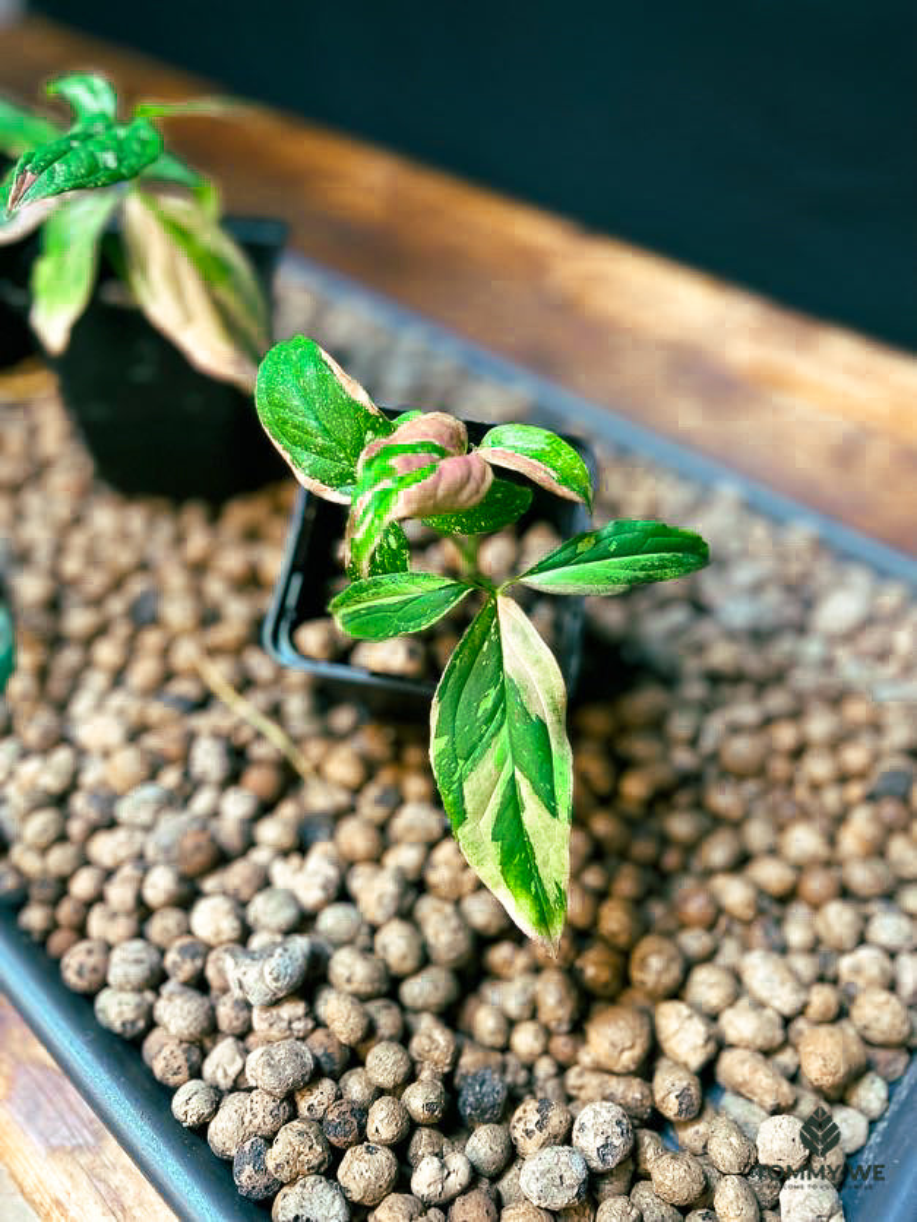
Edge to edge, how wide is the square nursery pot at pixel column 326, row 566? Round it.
Roughly 3 inches.
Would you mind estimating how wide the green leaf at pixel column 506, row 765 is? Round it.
roughly 1 inch
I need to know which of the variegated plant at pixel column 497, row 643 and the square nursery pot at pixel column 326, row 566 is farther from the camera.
The square nursery pot is further away.
